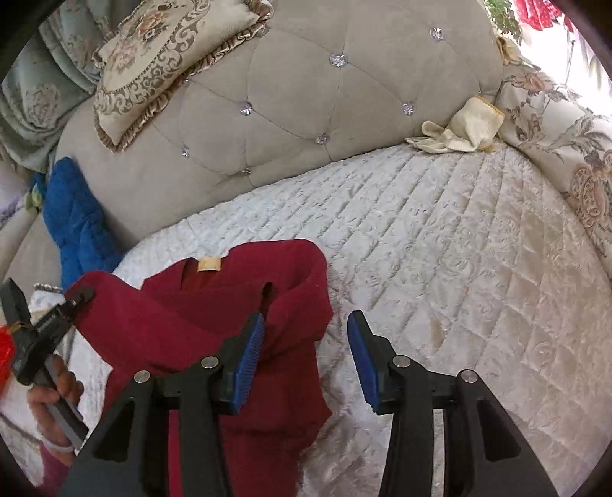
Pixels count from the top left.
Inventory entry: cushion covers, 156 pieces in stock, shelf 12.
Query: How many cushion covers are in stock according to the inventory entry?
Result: There are 156 pieces in stock.
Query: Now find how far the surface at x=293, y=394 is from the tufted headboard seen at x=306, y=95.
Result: around 363 mm
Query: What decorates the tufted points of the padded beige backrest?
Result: Shiny, crystal-like buttons decorate the tufted points.
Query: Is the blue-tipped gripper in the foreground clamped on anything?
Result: No, its two jaws are open and nothing is clamped between them.
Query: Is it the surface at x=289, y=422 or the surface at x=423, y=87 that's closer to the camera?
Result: the surface at x=289, y=422
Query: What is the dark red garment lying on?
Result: The dark red garment is lying on a white quilted cover.
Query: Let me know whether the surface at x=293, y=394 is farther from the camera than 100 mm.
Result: yes
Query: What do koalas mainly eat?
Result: Koalas mainly eat eucalyptus leaves.
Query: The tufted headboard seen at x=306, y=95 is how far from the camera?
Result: around 288 mm
